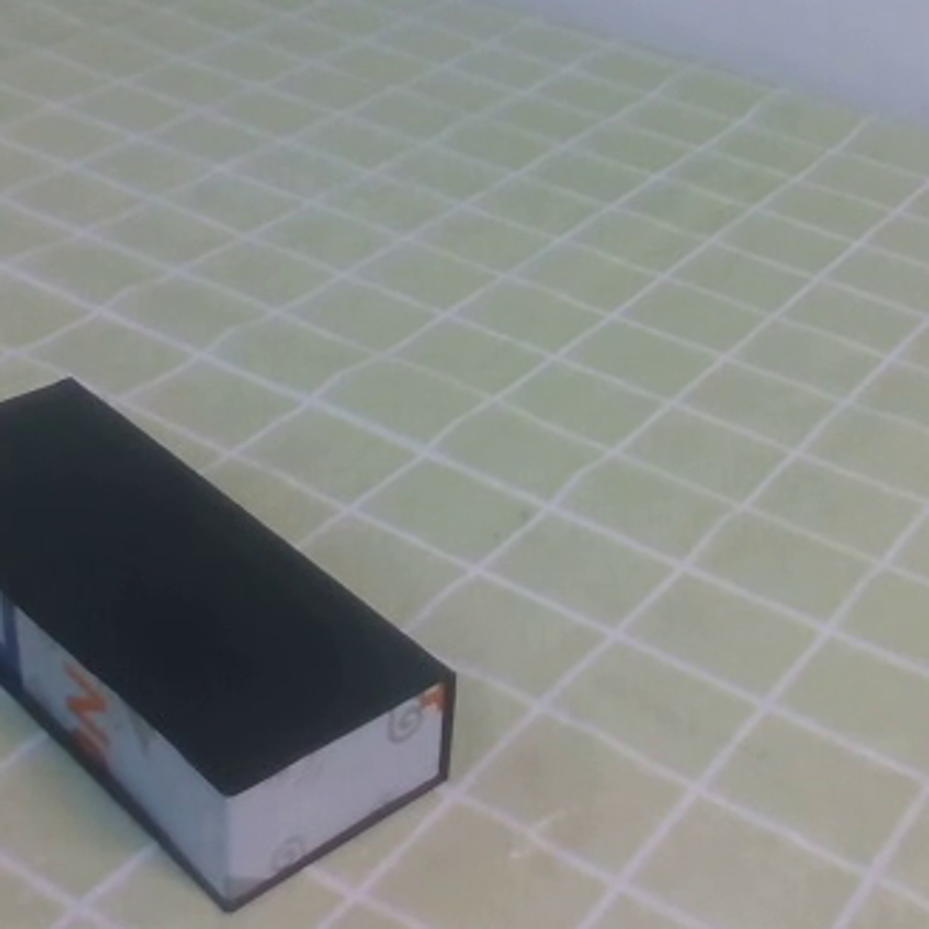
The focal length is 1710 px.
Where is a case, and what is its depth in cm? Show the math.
Position in the image: (162, 633)
Endpoints: (45, 723), (252, 516)
Apparent size = √((252 - 45)² + (723 - 516)²) = 293 px
True size ≈ 7.3 cm
Depth = focal length · true size / apparent size = 1710 · 7.3 / 293 = 42.6 cm
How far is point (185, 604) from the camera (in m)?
0.427
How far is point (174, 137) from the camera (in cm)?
73.9
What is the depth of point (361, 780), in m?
0.407
